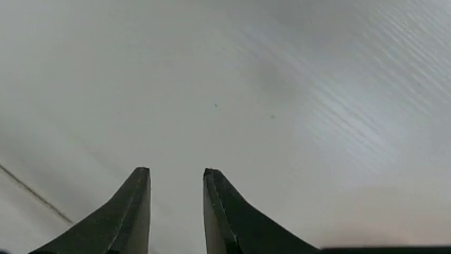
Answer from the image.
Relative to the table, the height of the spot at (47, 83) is 0 mm.
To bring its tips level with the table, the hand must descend 142 mm.
